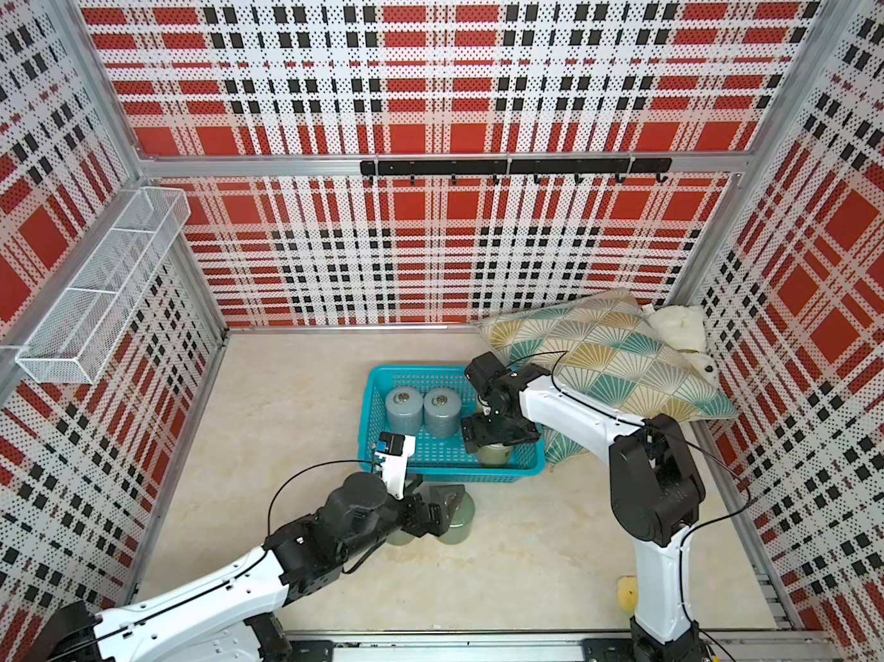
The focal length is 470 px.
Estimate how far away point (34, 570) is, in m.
0.682
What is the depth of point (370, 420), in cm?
95.7
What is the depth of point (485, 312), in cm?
127.6
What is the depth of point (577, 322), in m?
1.019
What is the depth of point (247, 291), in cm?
120.1
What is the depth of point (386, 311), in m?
1.269
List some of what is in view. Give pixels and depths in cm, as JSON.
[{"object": "white wire mesh shelf", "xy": [72, 344], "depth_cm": 69.5}]
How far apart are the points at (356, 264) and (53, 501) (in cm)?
74.7
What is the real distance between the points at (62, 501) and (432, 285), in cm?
86.6
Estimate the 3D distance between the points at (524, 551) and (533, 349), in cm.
40.2
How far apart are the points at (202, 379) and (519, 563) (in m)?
0.880
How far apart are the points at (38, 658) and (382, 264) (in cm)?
92.5
